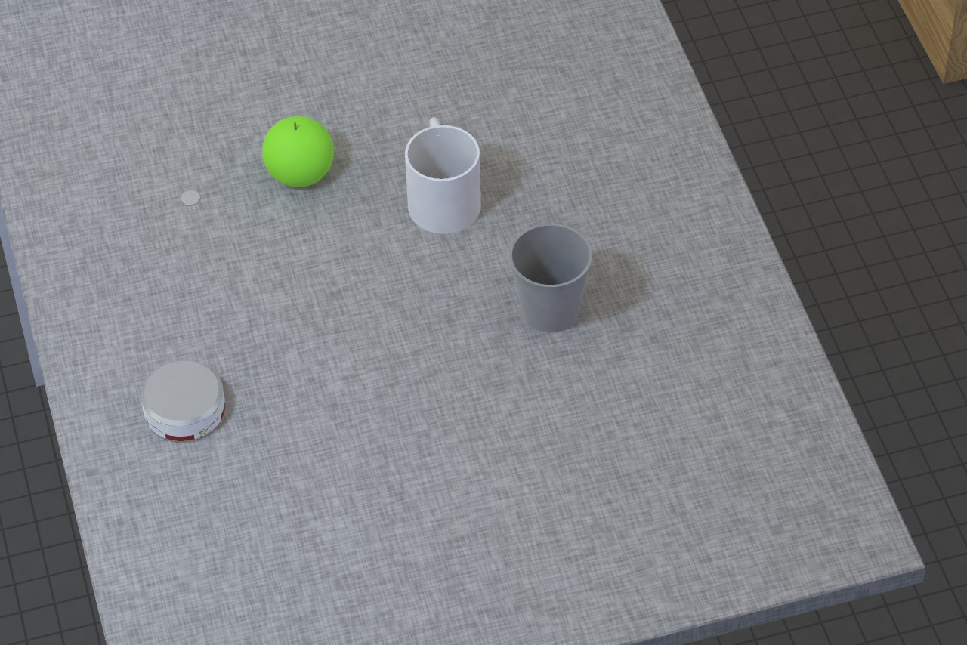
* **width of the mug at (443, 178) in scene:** 0.08m.
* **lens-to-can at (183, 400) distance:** 2.82m.
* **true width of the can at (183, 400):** 0.08m.
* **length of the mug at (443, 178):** 0.12m.
